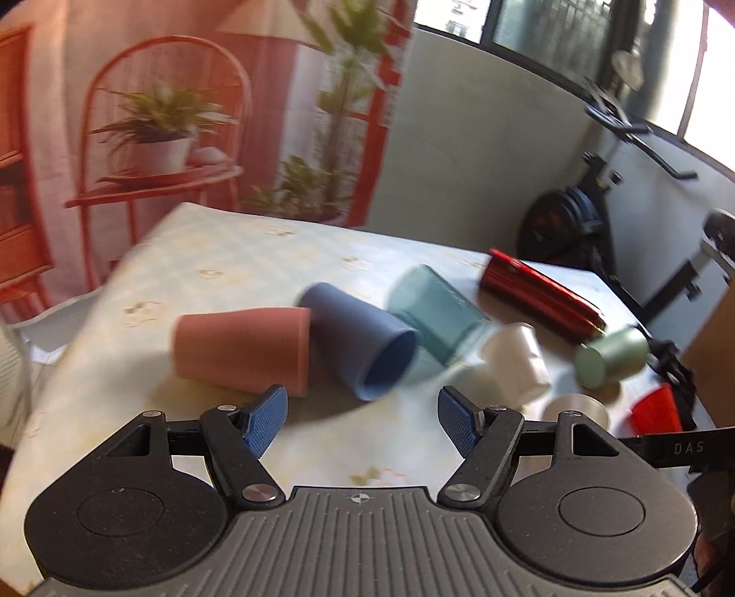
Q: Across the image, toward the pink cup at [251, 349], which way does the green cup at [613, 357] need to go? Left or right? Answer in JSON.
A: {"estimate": "left"}
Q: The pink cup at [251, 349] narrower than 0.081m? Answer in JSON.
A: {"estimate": true}
